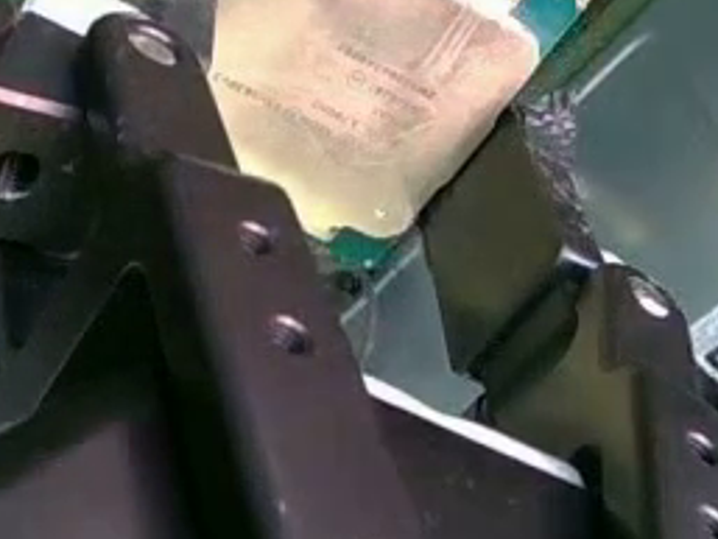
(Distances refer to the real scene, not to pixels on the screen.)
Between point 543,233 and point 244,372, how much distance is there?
0.229 ft

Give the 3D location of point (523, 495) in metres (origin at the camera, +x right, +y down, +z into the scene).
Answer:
(0.013, 0.018, 0.091)

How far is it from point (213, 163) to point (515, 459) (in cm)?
3.5

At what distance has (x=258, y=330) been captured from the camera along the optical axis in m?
0.077

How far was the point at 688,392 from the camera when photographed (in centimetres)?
11.3

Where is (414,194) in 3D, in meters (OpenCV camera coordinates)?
(0.008, -0.011, 0.157)

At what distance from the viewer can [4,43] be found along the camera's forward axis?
4.04 inches

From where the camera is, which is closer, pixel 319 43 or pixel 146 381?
pixel 146 381

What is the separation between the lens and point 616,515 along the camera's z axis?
9.1 cm

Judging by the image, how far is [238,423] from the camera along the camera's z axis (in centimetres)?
7.0

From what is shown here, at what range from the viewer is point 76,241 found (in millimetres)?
107

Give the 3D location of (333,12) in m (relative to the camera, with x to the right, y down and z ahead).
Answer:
(-0.003, -0.032, 0.137)

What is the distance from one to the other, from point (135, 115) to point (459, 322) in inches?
2.40

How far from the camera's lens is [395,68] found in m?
0.143

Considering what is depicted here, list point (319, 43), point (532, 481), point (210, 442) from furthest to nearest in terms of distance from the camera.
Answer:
point (319, 43)
point (532, 481)
point (210, 442)

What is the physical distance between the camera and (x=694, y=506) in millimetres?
90

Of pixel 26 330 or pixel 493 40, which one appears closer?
pixel 26 330

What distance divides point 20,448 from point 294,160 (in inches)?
3.46

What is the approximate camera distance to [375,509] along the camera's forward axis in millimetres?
70

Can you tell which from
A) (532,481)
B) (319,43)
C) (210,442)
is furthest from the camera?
(319,43)

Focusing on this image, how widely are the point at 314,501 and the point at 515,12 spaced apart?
0.299 ft

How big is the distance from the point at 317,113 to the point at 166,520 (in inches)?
3.37

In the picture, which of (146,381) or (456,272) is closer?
(146,381)
